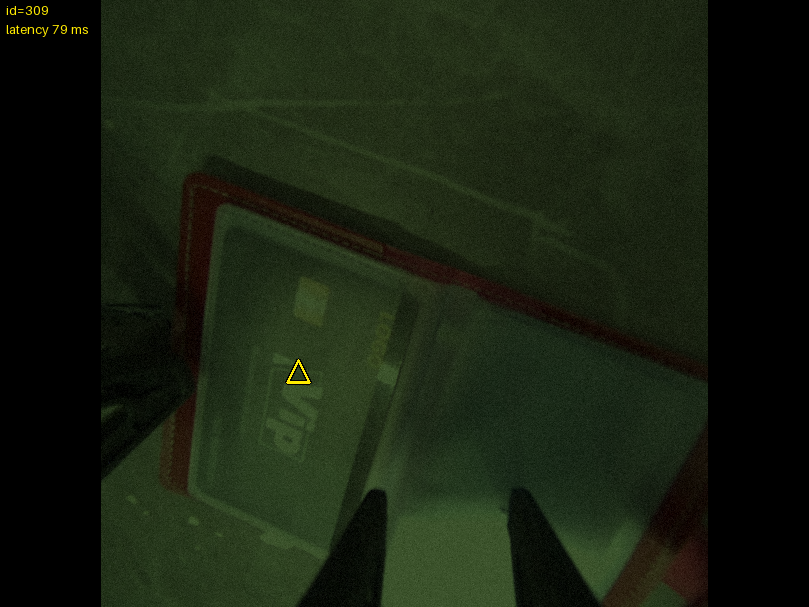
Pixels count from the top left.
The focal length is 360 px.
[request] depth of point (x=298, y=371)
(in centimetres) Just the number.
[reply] 10.6
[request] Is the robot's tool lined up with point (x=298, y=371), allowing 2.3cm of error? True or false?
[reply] False.
